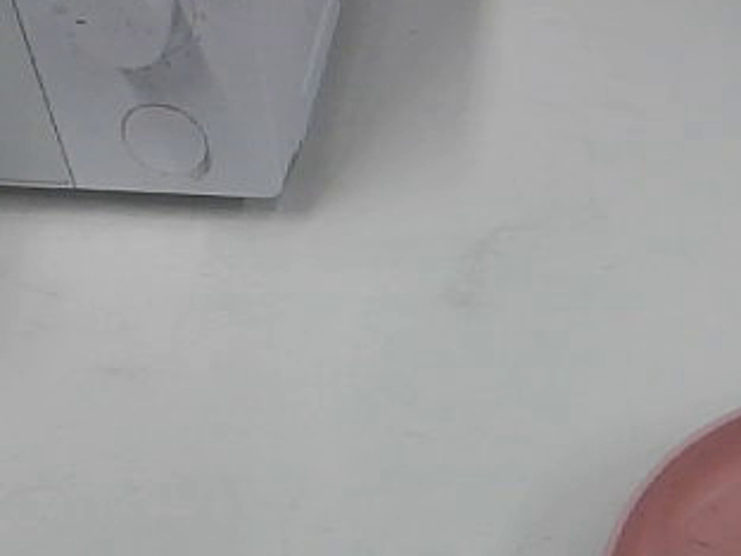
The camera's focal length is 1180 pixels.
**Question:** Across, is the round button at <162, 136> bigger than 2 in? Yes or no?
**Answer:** No

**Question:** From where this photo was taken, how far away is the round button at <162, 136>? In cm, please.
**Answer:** Estimated at 49.8 cm.

